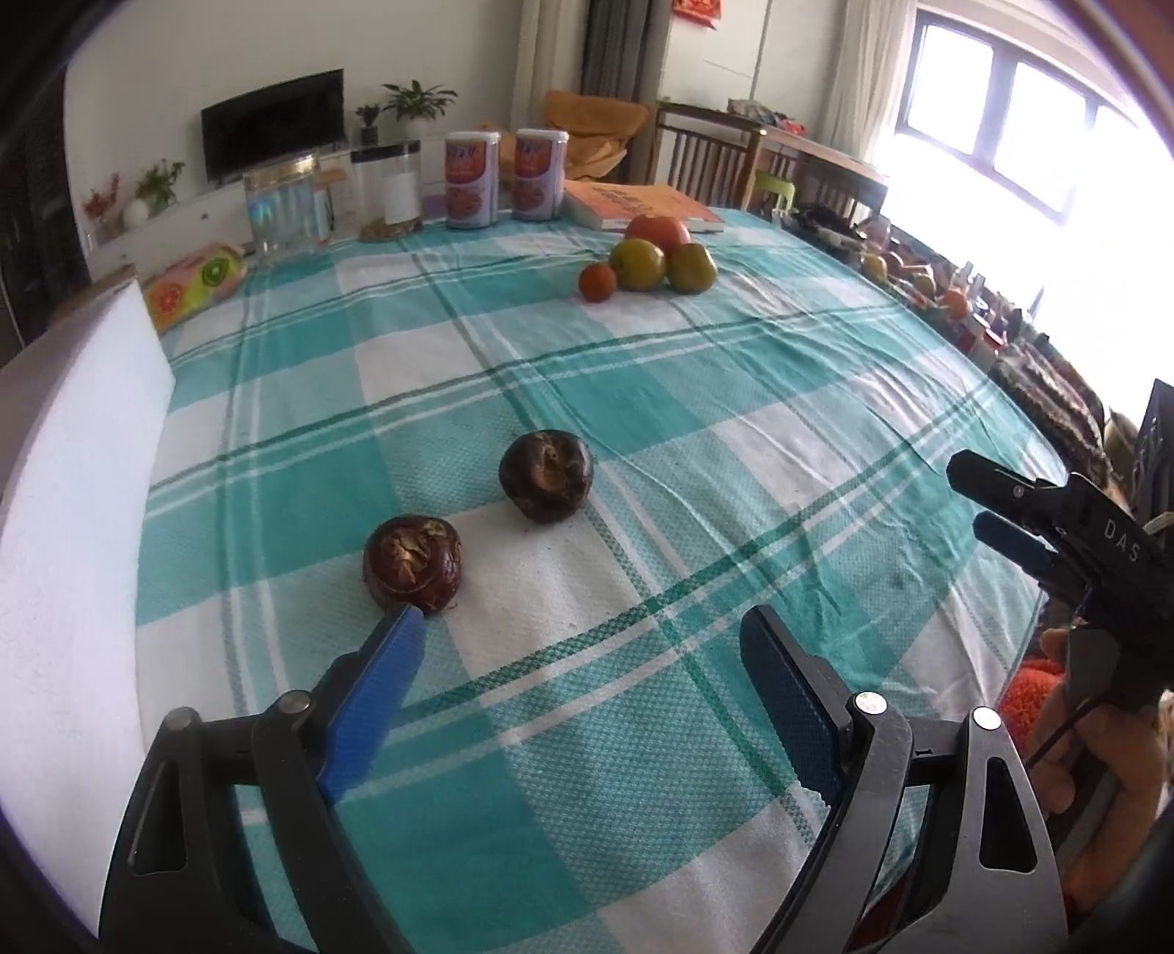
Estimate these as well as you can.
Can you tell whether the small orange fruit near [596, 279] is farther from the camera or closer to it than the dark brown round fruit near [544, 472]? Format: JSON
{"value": "farther"}

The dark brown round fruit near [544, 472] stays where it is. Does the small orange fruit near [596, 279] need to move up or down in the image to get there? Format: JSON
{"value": "down"}

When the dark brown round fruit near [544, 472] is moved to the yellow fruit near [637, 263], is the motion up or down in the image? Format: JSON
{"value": "up"}

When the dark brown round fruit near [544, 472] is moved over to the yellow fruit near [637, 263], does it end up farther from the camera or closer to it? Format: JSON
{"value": "farther"}

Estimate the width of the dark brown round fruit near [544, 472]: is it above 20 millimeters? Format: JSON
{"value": true}

